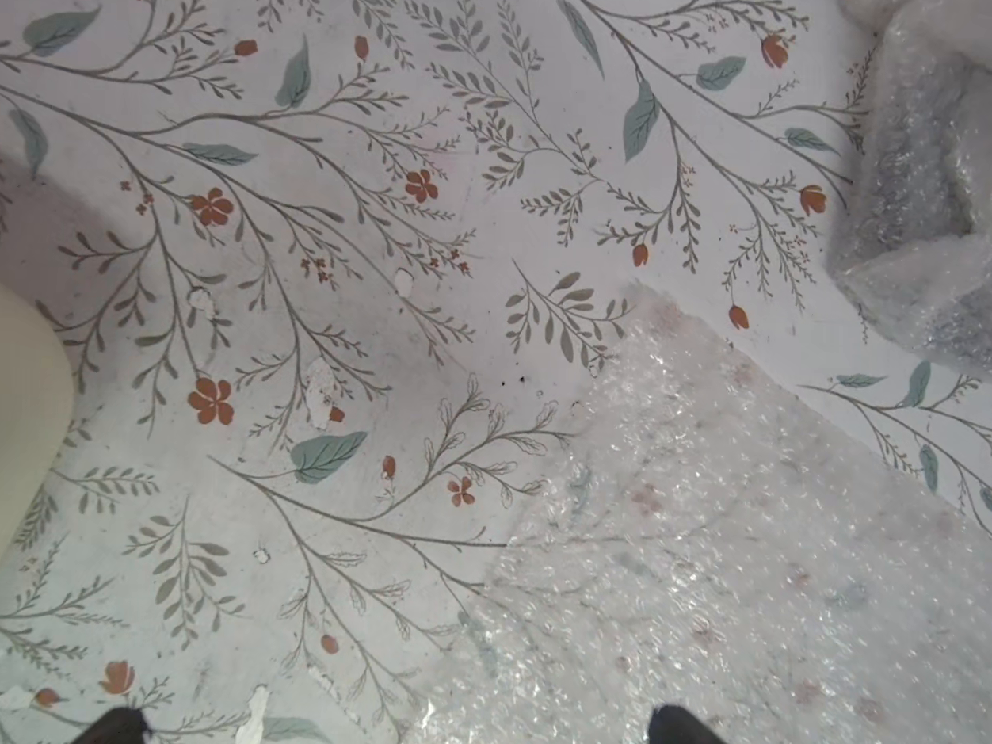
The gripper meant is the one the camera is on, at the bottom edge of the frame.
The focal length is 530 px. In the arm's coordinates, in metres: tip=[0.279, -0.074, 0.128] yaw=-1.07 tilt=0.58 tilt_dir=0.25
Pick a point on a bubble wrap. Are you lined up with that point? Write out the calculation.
Bubble wrap: at (749, 578)
Spot straight below the gripper: (375, 595)
Error right in the image ≈ 0.168 m
Error up in the image ≈ 0.001 m
Image right, in the arm's axes = (cos(yaw), sin(yaw)) = (cos(-1.07), sin(-1.07)) = (0.480, -0.877)
Image up, in the arm's axes = (-sin(yaw), cos(yaw)) = (0.877, 0.480)
Move = error right × image right + error up × image up = 0.168 × (0.480, -0.877) + 0.001 × (0.877, 0.480) = (0.082, -0.147) m
Target = tip + move = (0.279, -0.074) + (0.082, -0.147) = (0.361, -0.221) m
Length of the move = √(0.082² + (-0.147)²) = 0.168 m
Lined up (within 0.02 m)? 0.168 ≥ 0.02, so no
